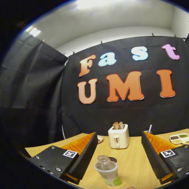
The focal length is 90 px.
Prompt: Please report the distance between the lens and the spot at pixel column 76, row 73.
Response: Around 1202 mm

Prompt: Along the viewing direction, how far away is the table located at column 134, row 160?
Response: Around 258 mm

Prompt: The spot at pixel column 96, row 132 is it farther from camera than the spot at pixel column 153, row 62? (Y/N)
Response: Y

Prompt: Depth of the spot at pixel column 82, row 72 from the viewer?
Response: Around 1141 mm

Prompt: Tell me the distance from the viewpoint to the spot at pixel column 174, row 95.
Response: Around 487 mm

